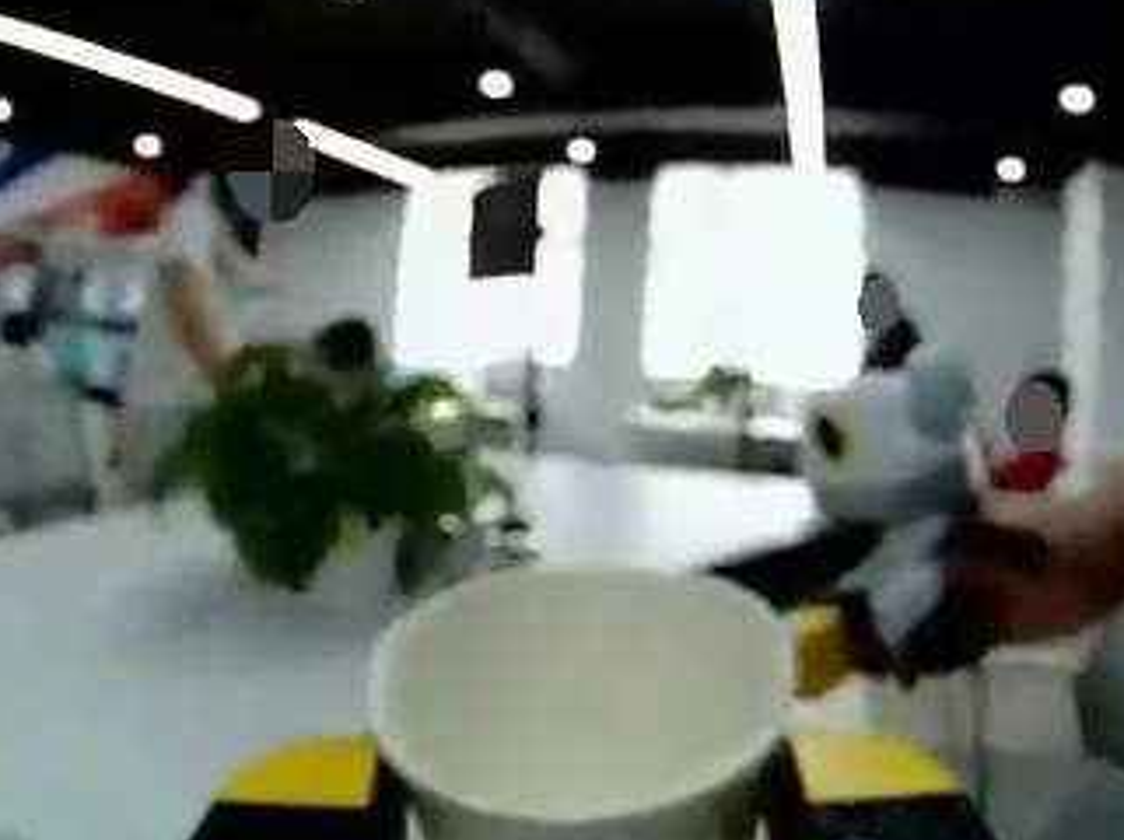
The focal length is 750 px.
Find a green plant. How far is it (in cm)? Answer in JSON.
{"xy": [306, 460], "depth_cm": 67.0}
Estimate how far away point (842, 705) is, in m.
0.637
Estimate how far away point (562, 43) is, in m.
3.943
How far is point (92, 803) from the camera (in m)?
0.386
